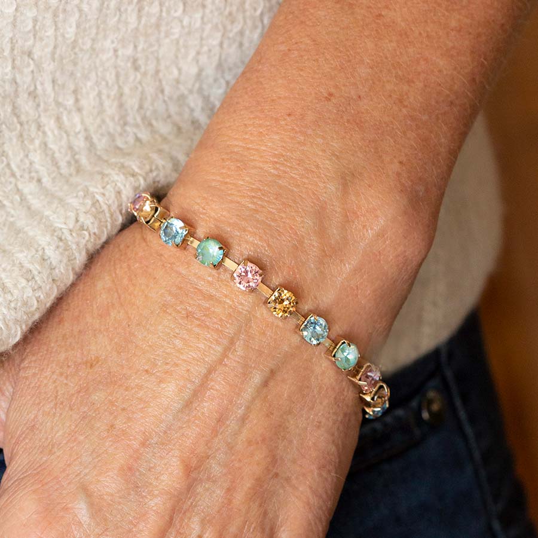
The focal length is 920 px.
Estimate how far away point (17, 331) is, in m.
0.28
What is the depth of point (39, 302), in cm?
28.3
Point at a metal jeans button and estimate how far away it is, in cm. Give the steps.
Pixel: (433, 407)
Edge pixels: (431, 388), (434, 425)
Size in pixels = sqrt((434 - 431)**2 + (425 - 388)**2) = 37 px
True size ~ 1.5 cm
Distance from the camera = focal length * true size / size in pixels = 920 * 1.5 / 37 = 37.3 cm
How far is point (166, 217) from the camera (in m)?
0.28
